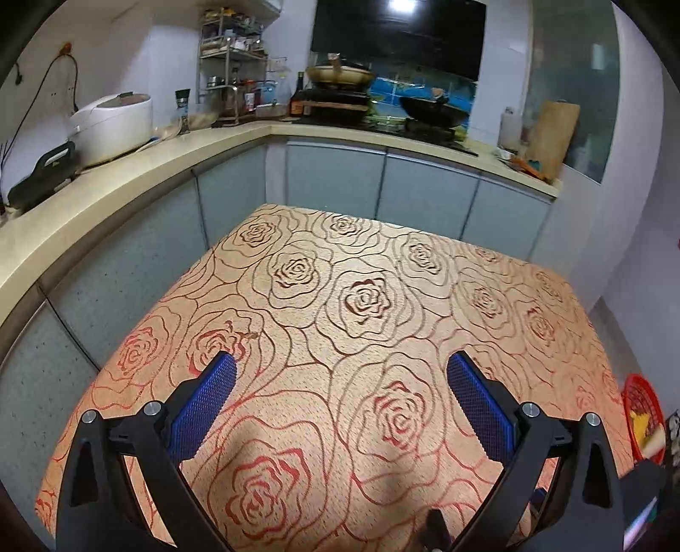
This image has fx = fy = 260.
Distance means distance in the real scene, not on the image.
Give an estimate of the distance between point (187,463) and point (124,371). About 11.8 centimetres
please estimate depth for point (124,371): About 18.3 centimetres
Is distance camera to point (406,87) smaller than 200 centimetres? Yes
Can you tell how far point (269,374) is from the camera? About 21.6 centimetres
